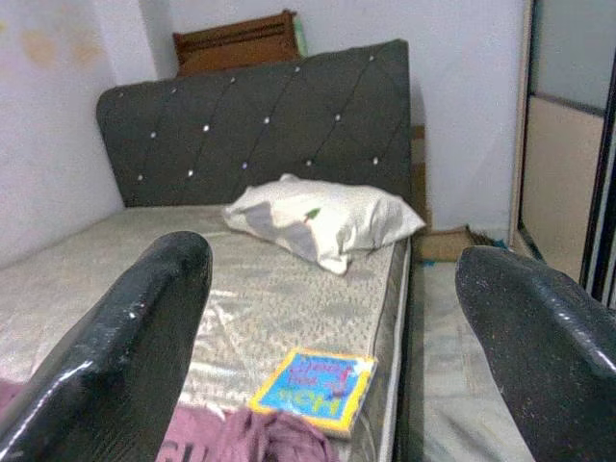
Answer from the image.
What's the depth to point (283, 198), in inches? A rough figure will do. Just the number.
47
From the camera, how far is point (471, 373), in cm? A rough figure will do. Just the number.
118
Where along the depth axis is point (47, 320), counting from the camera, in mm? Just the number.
974
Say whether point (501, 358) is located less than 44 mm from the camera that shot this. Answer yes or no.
no
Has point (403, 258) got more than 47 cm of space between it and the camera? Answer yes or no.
yes
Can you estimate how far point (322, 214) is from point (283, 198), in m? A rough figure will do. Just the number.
0.18
